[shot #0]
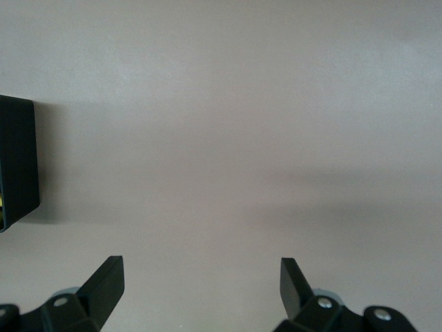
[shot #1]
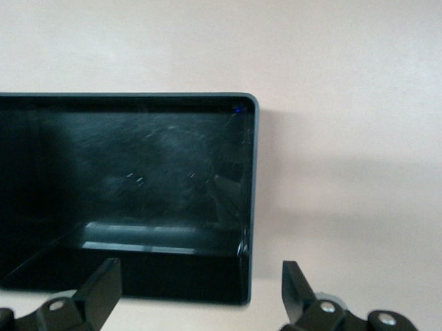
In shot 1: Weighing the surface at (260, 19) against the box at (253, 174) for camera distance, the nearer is the box at (253, 174).
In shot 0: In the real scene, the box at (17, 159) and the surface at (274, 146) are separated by 47.8 cm, point to point.
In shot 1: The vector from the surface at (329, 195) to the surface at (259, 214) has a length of 10.1 cm.
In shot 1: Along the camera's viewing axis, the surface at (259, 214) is 39.2 cm out.
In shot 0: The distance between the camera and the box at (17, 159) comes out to 47.9 cm.
